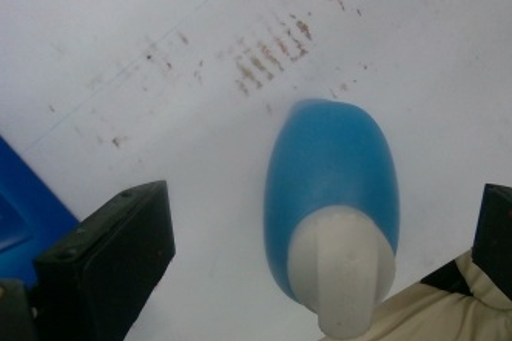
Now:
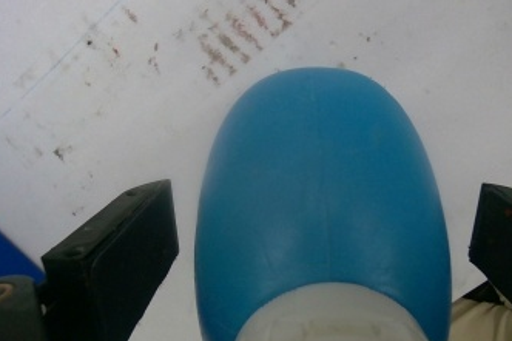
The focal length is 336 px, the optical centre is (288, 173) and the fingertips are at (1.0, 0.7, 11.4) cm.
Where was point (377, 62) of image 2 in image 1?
[371, 85]
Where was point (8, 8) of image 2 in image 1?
[88, 27]
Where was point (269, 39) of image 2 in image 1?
[289, 63]
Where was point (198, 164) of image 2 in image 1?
[226, 157]
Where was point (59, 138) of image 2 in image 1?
[117, 130]
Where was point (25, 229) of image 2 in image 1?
[82, 201]
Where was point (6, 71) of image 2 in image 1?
[81, 76]
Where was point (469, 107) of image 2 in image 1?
[441, 123]
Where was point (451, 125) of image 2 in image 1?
[426, 136]
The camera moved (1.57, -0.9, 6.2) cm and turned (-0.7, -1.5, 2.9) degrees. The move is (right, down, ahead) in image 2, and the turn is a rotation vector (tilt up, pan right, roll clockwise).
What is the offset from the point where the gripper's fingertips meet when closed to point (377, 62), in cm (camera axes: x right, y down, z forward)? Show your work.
In image 1: (371, 85)
Lens distortion: small
Without the rotation = (371, 85) rotated by (0.7, 1.5, -2.9) degrees = (376, 76)
Parallax in y = 76 - 62 = 14 px
Pixels from centre = 76 - 173 = -97 px
Depth = (focal length * move down - pixels from centre * move ahead) / parallax = (336 * (-0.9) - (-97) * 6.2) / 14 = (-302.4 - (-601.4)) / 14 = 299 / 14 = 21.4 cm
Right of the camera = (x - centre x) * depth / focal length = (377 - 288) * 21.4 / 336 = 5.7 cm
Down from the camera = (y - centre y) * depth / focal length = (62 - 173) * 21.4 / 336 = -7.1 cm
Offset = (right, down, depth) - fingertips = (5.7, -7.1, 21.4) - (1.0, 0.7, 11.4) = (4.7, -7.8, 10.0) cm
Between the fingers? no
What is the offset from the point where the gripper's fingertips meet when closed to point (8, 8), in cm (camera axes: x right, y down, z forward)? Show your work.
In image 1: (88, 27)
Lens distortion: small
Without the rotation = (88, 27) rotated by (0.7, 1.5, -2.9) degrees = (92, 34)
Parallax in x = 92 - 8 = 84 px
Pixels from centre = 92 - 288 = -196 px
Depth = (focal length * move right - pixels from centre * move ahead) / parallax = (336 * 1.57 - (-196) * 6.2) / 84 = (527.52 - (-1215.2)) / 84 = 1742.72 / 84 = 20.7 cm
Right of the camera ~ -17.4 cm
Down from the camera ~ -10.3 cm
Offset = (right, down, depth) - fingertips = (-17.4, -10.3, 20.7) - (1.0, 0.7, 11.4) = (-18.4, -11.0, 9.3) cm
Between the fingers? no
